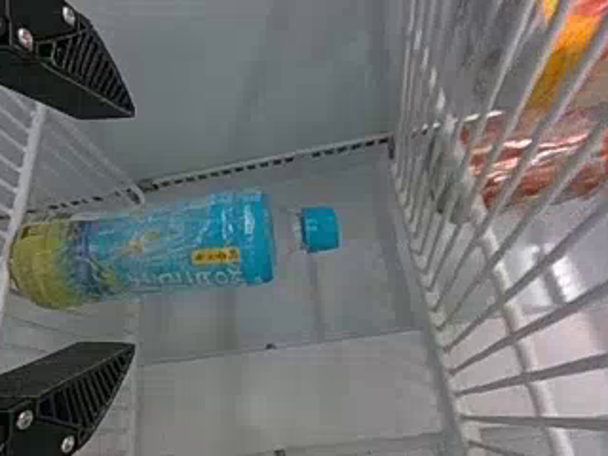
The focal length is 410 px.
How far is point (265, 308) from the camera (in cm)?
42.1
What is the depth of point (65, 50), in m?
0.127
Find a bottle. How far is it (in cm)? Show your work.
Pixel: (209, 242)
Edges: (9, 265), (338, 226)
Size in the image = √((338 − 9)² + (265 − 226)²) = 331 px
True size ≈ 20.5 cm
Depth = focal length × true size / size in the image = 410 × 20.5 / 331 = 25.4 cm
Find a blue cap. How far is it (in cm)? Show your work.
Pixel: (320, 221)
Edges: (320, 208), (320, 249)
Size in the image = 249 − 208 = 41 px
True size ≈ 2.7 cm
Depth = focal length × true size / size in the image = 410 × 2.7 / 41 = 27.0 cm
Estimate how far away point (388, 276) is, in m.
0.411
